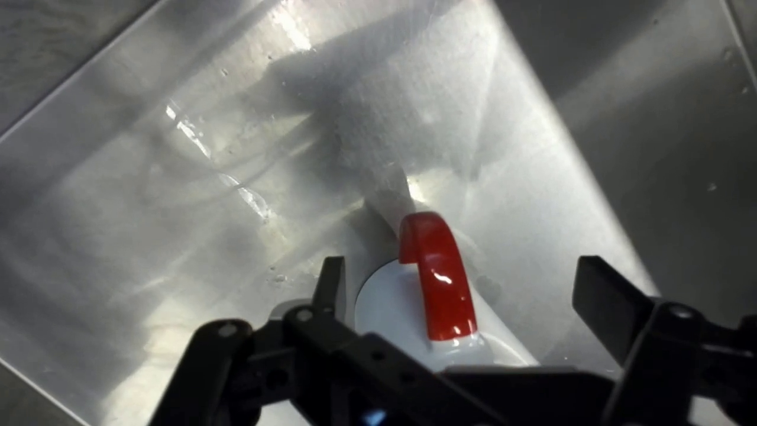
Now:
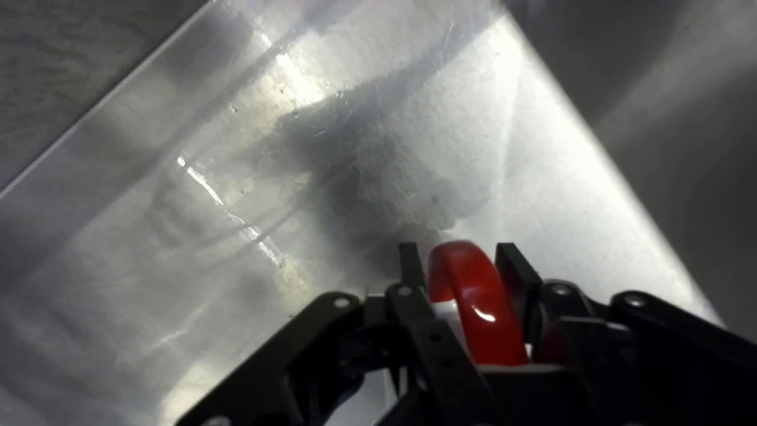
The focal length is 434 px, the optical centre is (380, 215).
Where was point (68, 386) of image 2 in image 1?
[64, 320]
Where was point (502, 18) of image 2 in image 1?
[483, 1]
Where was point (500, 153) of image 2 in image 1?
[472, 129]
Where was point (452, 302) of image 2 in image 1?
[415, 264]
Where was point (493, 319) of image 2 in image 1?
[450, 282]
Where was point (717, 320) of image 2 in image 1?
[653, 291]
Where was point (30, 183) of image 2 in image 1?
[25, 132]
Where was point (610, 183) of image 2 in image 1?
[571, 163]
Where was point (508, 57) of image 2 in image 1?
[487, 39]
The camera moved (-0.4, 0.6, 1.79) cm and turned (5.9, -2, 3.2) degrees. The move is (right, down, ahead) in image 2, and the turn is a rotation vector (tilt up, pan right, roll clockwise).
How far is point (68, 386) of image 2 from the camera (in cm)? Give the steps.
In image 1: (64, 320)
Lens distortion: small
Without the rotation = (64, 320) rotated by (-5.9, 2, -3.2) degrees = (84, 383)
Parallax in x = 84 − 68 = 16 px
Pixels from centre = 84 − 380 = -296 px
Depth = (focal length × move right − pixels from centre × move ahead) ÷ parallax = (434 × (-0.4) − (-296) × 1.79) ÷ 16 = (-173.6 − (-529.84)) ÷ 16 = 356.24 ÷ 16 = 22.3 cm
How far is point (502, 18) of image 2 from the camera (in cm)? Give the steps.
In image 1: (483, 1)
Lens distortion: small
Without the rotation = (483, 1) rotated by (-5.9, 2, -3.2) degrees = (484, 47)
Parallax in y = 47 − 18 = 29 px
Pixels from centre = 47 − 215 = -168 px
Depth = (focal length × move down − pixels from centre × move ahead) ÷ parallax = (434 × 0.6 − (-168) × 1.79) ÷ 29 = (260.4 − (-300.72)) ÷ 29 = 561.12 ÷ 29 = 19.3 cm
